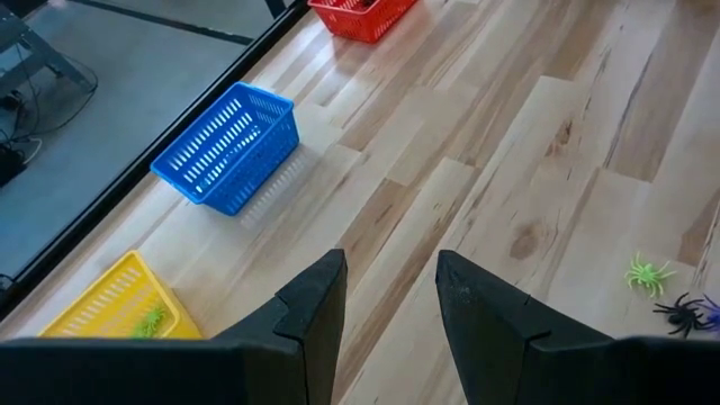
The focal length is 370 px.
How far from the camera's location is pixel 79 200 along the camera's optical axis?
6.538ft

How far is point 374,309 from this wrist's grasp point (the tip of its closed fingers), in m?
0.222

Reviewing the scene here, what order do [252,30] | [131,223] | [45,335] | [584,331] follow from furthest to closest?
[252,30] → [131,223] → [45,335] → [584,331]

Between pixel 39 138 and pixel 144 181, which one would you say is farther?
pixel 39 138

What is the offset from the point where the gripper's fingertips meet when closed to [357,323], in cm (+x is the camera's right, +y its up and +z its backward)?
(-1.4, -8.3, -20.7)

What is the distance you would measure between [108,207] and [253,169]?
0.237 m

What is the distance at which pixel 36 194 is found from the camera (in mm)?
2140

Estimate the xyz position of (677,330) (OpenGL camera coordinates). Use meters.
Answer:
(0.219, -0.087, -0.251)

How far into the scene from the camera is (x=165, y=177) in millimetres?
400

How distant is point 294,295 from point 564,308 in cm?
27.2

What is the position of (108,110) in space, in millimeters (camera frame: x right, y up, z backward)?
(-1709, 638, -2432)

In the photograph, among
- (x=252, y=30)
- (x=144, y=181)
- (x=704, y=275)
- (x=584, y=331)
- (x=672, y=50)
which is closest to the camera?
(x=584, y=331)

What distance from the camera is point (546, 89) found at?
39.5cm

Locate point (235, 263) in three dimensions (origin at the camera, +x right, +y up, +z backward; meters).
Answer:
(-0.134, -0.062, -0.387)

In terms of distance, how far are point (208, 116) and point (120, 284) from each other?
0.216 meters

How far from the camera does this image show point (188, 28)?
2751mm

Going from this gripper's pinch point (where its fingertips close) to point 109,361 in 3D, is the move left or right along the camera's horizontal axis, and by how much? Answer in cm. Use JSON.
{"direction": "left", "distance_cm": 3.4}

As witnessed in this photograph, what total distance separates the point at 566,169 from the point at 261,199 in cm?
32.1

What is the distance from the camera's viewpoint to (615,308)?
268 millimetres

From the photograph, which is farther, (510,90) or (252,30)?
(252,30)

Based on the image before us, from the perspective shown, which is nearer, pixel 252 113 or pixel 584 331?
pixel 584 331

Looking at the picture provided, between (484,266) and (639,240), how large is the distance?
0.122m

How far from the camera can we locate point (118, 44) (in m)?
2.965

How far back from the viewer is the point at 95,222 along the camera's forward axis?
47.9cm

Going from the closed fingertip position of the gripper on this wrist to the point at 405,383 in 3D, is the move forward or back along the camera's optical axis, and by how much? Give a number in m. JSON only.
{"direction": "forward", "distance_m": 0.172}

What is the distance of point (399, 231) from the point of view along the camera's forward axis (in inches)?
13.90

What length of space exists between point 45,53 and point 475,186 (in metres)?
3.362
